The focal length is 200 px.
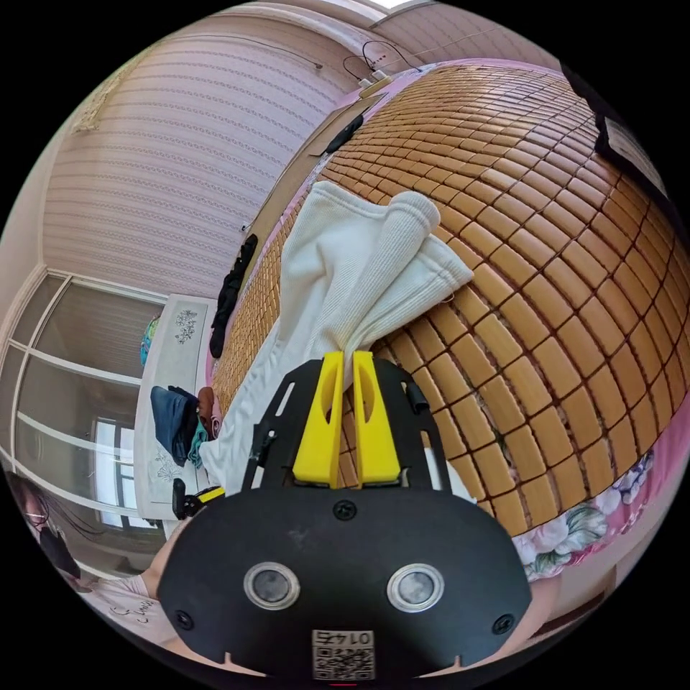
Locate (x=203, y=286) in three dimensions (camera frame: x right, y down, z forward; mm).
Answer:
(-1346, -615, 1546)

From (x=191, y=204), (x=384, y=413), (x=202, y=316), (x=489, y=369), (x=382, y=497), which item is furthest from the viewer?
(x=202, y=316)

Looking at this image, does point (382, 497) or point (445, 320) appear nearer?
point (382, 497)

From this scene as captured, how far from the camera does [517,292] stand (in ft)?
0.350

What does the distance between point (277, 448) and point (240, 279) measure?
1.079m

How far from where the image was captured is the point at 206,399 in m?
0.763

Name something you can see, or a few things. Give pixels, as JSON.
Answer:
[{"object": "bamboo mat", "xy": [547, 288]}]

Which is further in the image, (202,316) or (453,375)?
(202,316)

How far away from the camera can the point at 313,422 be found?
0.246ft

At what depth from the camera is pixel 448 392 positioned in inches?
5.42

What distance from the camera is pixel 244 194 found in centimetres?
109.3

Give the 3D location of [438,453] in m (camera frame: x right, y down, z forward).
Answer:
(0.032, 0.036, 0.062)

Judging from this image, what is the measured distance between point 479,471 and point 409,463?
95 mm

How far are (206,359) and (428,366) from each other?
5.393 feet

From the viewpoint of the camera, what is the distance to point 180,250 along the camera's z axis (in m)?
1.200

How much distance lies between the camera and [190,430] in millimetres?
622

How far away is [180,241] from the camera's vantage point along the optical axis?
45.33 inches

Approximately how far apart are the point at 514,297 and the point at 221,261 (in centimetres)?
195.3
